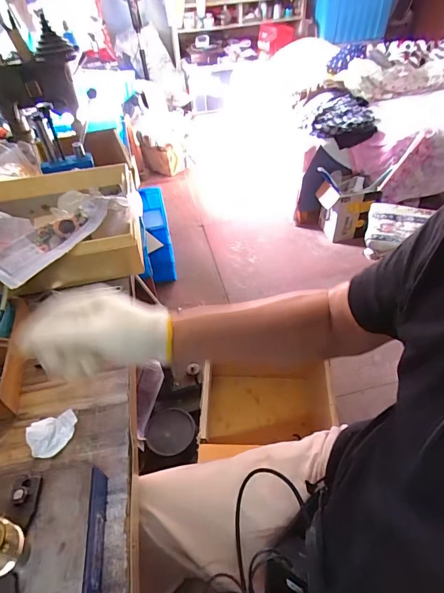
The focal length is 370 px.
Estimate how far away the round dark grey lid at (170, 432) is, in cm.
115.2
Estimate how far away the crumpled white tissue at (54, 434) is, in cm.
47.5
